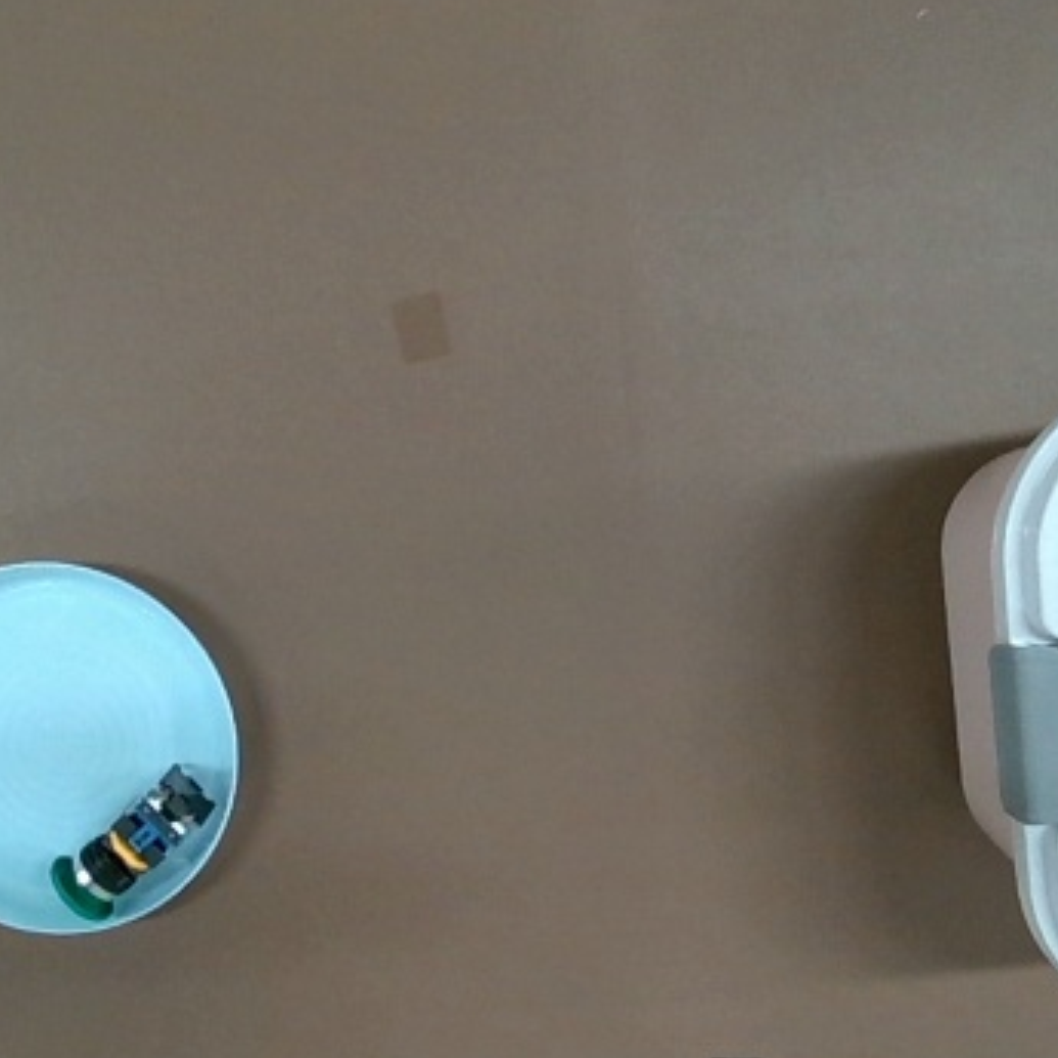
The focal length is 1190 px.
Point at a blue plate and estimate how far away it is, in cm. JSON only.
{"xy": [44, 688], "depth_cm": 59.2}
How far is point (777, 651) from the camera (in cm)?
57.0
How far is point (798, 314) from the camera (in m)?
0.551
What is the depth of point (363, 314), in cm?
56.3
